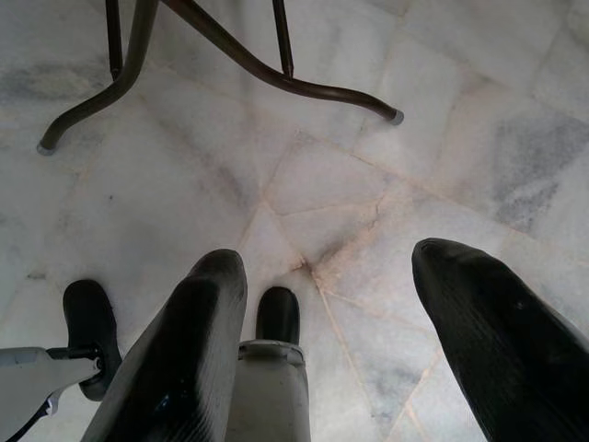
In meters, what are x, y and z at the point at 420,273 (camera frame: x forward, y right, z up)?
(0.098, 0.033, -0.015)

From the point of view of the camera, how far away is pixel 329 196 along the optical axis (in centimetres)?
66.3

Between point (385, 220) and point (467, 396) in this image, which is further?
point (385, 220)

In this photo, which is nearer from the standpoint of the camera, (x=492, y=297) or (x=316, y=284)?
(x=492, y=297)

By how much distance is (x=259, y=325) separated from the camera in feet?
1.985

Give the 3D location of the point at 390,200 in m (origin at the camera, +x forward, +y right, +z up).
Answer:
(0.666, 0.171, 0.032)

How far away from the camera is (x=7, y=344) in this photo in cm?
62.1

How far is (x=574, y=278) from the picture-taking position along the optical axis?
0.658 m

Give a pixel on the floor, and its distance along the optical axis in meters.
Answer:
(369,174), 0.671 meters

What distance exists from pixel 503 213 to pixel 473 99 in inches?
8.69

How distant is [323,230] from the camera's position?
2.148ft

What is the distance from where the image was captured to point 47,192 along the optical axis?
0.653 m

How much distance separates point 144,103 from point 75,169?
0.555 feet

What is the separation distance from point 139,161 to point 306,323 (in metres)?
0.410

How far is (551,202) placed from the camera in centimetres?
67.7

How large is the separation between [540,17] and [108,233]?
0.928 m

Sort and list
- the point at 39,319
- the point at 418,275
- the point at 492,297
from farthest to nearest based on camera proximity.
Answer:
the point at 39,319 > the point at 418,275 > the point at 492,297

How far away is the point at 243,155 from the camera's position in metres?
0.670
